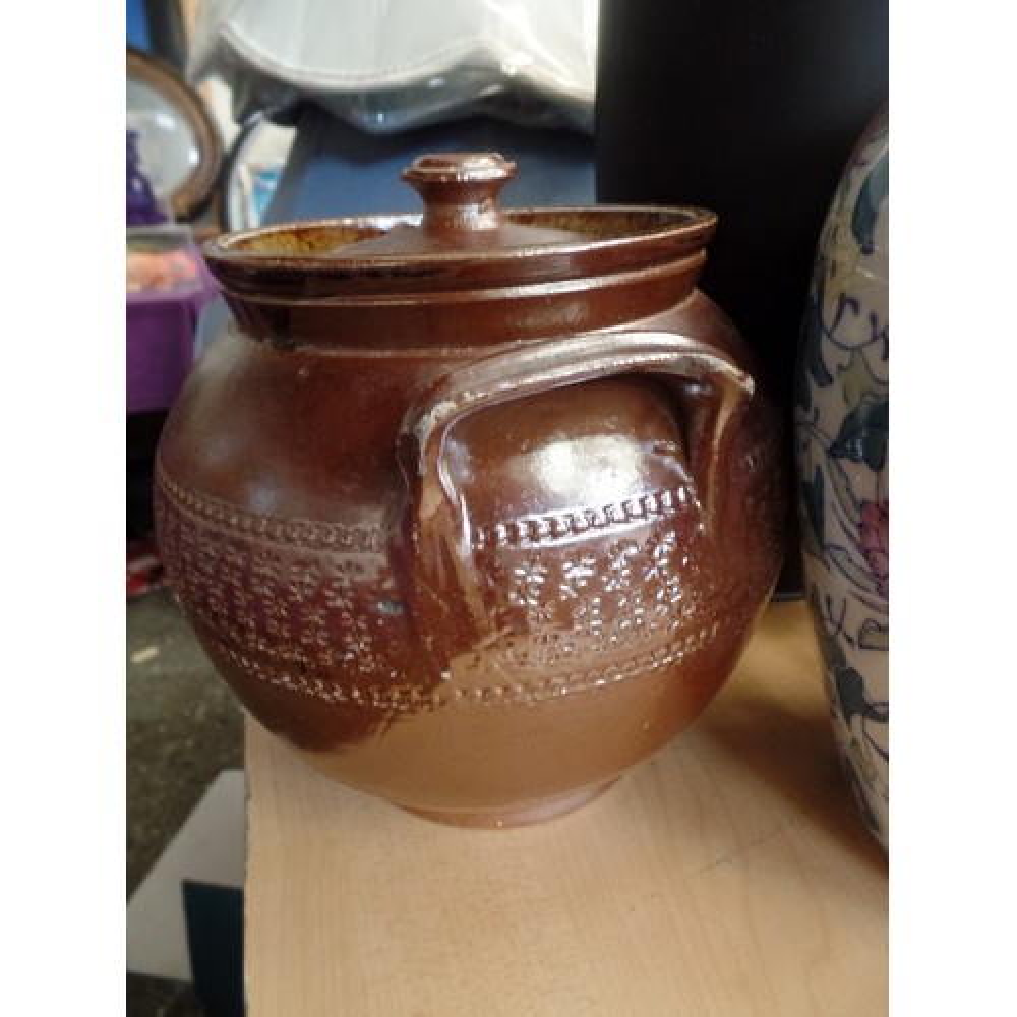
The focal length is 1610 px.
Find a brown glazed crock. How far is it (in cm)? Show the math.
Position in the image: (474, 491)
Edges: (444, 155), (499, 820)
Apparent size = sqrt((499 - 444)**2 + (820 - 155)**2) = 667 px
Real size ~ 22.1 cm
Distance from the camera = focal length * real size / apparent size = 1610 * 22.1 / 667 = 53.3 cm
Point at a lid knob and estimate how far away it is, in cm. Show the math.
Position in the image: (458, 192)
Edges: (424, 202), (515, 171)
Apparent size = sqrt((515 - 424)**2 + (202 - 171)**2) = 96 px
Real size ~ 3.5 cm
Distance from the camera = focal length * real size / apparent size = 1610 * 3.5 / 96 = 58.7 cm
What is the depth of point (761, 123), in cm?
66.3
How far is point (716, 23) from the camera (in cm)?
65.7
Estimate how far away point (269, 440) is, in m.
0.54
